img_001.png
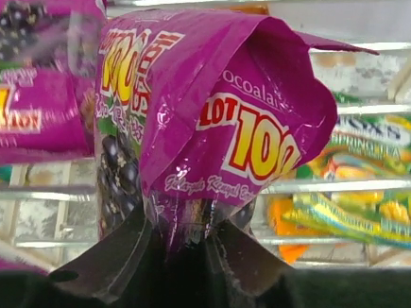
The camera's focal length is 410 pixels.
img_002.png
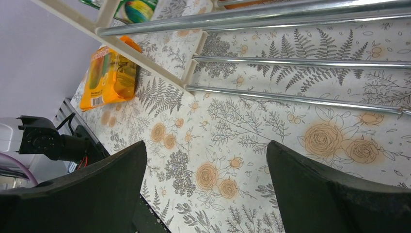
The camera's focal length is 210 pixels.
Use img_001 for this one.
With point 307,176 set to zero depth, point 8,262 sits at 5.5 inches.
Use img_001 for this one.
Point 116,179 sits 6.1 inches from the camera.
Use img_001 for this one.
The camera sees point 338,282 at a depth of 1.3 inches.
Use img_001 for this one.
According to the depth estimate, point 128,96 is 5.2 inches from the camera.
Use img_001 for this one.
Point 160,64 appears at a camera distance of 4.5 inches.
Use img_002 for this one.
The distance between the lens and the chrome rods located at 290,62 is 11.9 inches.
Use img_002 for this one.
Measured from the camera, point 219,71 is 14.8 inches away.
